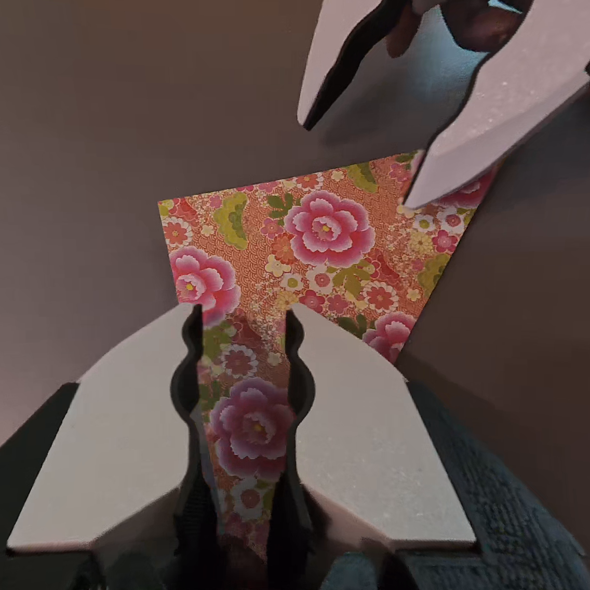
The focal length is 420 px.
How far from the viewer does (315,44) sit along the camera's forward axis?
0.161 meters

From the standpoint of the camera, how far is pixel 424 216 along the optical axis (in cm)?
17.8

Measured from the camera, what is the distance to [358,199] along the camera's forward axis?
179 millimetres

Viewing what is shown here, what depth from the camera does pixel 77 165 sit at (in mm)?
179

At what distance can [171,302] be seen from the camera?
0.511ft

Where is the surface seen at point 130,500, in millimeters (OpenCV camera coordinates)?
(-27, 34, 62)

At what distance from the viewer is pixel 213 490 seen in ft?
0.423

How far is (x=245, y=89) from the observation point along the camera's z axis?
203 mm

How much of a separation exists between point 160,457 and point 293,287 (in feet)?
0.323

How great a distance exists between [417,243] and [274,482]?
0.344 ft

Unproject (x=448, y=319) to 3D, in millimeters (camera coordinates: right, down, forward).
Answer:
(55, 10, 162)

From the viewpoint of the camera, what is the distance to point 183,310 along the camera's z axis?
11.8cm

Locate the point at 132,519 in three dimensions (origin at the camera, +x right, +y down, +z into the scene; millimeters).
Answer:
(-26, 35, 59)

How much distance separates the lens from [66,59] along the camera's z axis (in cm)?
20.4
